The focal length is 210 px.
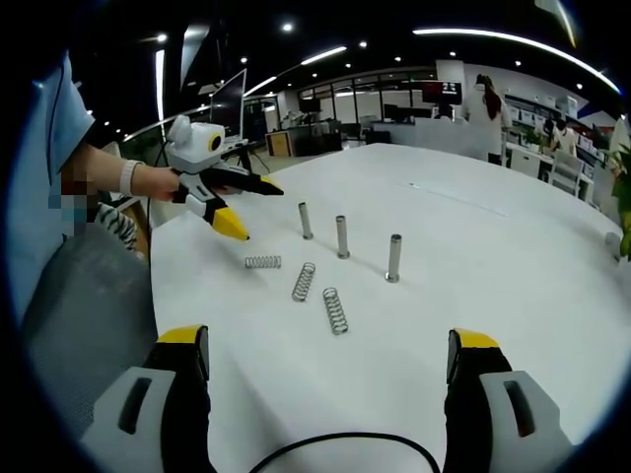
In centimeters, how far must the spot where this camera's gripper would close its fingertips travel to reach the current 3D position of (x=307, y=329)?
7.4

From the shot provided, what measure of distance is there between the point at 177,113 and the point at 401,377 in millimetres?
6755

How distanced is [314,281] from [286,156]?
509.2cm

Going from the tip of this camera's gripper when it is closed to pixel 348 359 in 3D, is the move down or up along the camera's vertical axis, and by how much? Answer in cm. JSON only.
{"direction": "down", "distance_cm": 4.1}

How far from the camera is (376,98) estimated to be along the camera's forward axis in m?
4.480

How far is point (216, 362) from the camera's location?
162 mm

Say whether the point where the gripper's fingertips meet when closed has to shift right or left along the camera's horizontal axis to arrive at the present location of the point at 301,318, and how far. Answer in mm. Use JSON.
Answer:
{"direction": "left", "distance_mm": 28}

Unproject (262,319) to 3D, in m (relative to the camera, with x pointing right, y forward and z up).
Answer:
(-0.066, 0.206, -0.084)

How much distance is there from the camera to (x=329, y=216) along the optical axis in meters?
0.385

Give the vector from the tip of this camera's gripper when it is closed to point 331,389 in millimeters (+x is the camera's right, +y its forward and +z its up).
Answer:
(2, 13, -58)

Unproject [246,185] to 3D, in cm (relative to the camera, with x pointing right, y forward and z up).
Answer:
(-11.5, 28.9, 8.3)

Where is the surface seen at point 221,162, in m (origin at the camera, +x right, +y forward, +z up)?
(-0.165, 0.289, 0.127)

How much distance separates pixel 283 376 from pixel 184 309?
0.167 metres

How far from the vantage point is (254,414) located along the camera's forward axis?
12.0 centimetres

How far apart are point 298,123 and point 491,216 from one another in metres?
5.336

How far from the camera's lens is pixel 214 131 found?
0.226 m

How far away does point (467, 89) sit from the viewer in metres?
1.763

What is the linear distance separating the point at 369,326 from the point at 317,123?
5.286 m

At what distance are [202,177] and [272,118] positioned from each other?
6.239 meters

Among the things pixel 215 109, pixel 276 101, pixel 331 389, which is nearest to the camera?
pixel 331 389

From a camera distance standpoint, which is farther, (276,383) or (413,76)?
(413,76)

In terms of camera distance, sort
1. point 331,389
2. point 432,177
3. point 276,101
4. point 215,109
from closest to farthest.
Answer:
point 331,389, point 432,177, point 215,109, point 276,101

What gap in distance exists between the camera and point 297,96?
197.96 inches

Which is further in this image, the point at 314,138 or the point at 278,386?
the point at 314,138

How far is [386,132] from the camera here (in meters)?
4.129

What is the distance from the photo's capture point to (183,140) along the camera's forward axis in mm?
202

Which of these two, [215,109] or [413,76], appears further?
[413,76]
